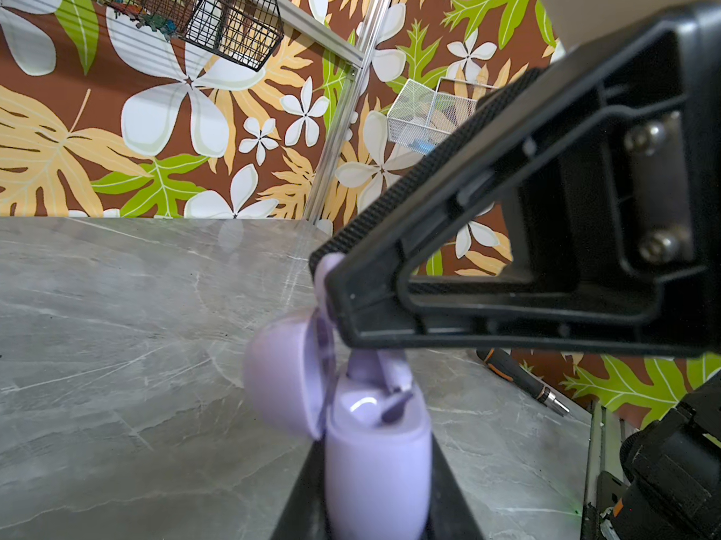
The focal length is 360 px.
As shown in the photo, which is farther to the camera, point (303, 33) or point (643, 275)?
point (303, 33)

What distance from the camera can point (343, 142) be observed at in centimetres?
92.0

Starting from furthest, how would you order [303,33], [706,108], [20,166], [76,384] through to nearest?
1. [303,33]
2. [20,166]
3. [76,384]
4. [706,108]

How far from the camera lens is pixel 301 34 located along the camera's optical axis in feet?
2.332

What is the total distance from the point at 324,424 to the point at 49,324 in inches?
15.85

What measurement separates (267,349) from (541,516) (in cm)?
42.3

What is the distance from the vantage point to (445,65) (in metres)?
0.741

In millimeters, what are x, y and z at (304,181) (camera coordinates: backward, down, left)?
(-915, -213, 141)

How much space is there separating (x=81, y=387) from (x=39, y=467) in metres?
0.070

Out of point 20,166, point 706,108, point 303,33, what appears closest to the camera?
point 706,108

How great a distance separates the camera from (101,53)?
1.631 ft

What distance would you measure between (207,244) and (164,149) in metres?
0.175

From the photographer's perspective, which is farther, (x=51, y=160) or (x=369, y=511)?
(x=51, y=160)

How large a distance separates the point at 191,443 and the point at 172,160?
0.496 m

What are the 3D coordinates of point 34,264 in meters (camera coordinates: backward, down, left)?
(-0.420, -0.007, 0.364)

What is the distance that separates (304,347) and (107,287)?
0.453m

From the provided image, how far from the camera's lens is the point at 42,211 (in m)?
0.537

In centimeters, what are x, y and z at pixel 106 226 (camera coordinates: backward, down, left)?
(-54.9, -6.2, 37.5)

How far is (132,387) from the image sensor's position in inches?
13.10

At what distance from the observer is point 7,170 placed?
19.18 inches

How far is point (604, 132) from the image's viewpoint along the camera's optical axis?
0.067 metres

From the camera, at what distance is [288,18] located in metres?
0.656

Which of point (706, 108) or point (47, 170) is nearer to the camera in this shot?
point (706, 108)
